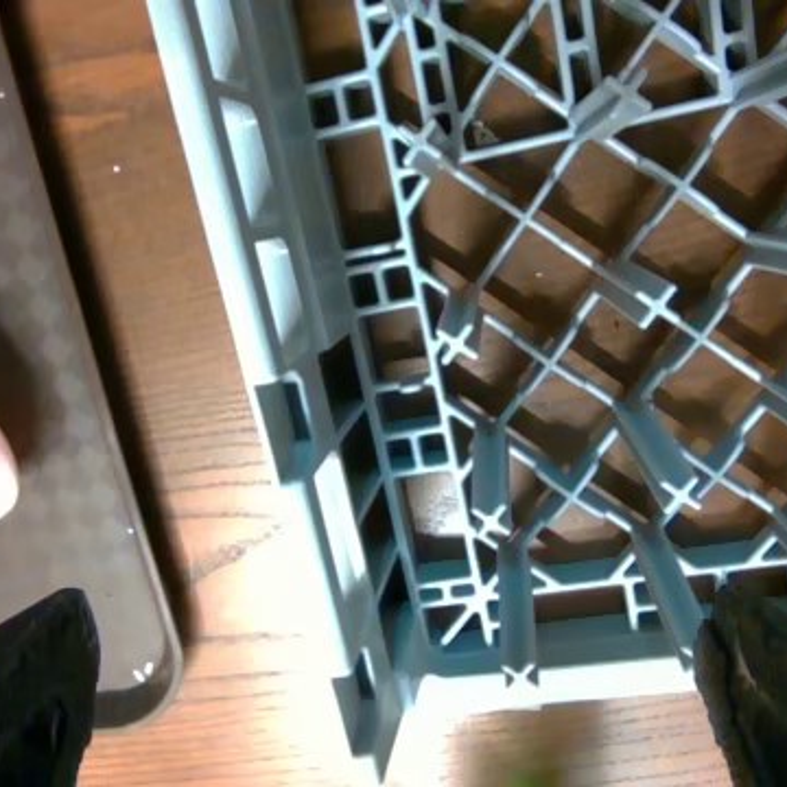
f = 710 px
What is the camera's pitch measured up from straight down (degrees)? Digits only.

17

